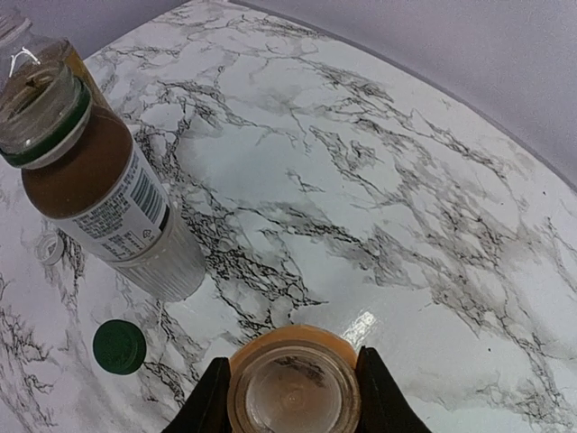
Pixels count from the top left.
What's the camera's distance to the spot at [195, 280]?
A) 36 cm
B) 6 cm
C) 11 cm
D) 20 cm
D)
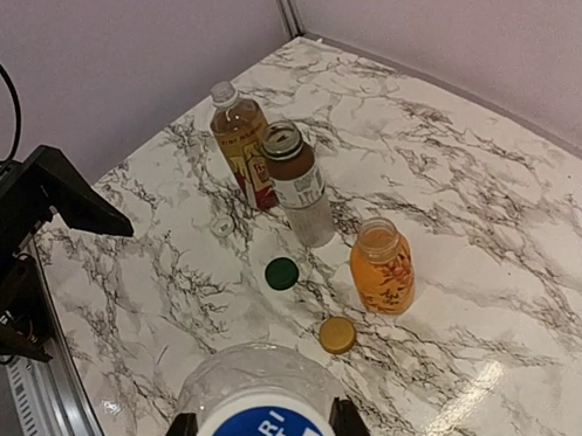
What's the camera's distance to the spot at [122, 256]?
A) 58 cm
B) 14 cm
C) 28 cm
A)
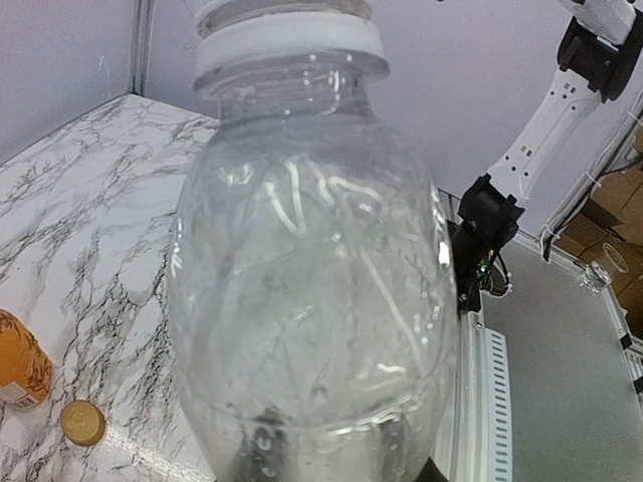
What's the camera's distance to the spot at [67, 129]?
A) 48 cm
B) 10 cm
C) 5 cm
D) 22 cm
A)
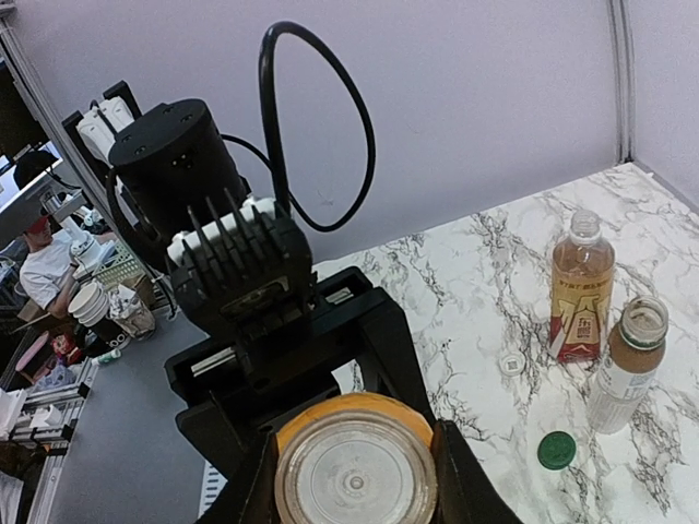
What's the camera's distance to the spot at [465, 419]?
A) 37 cm
B) 59 cm
C) 93 cm
A)
